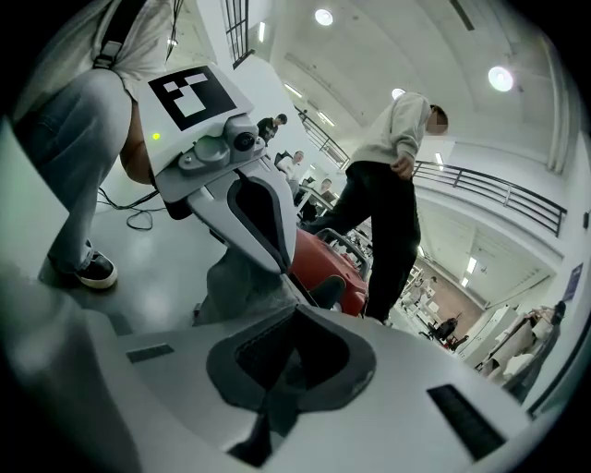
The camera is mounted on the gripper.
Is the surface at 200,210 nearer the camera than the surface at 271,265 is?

Yep

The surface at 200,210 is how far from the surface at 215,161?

Approx. 0.036m

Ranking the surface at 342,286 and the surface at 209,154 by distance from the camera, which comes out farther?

The surface at 342,286

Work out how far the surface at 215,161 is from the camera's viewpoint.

Approx. 0.085m

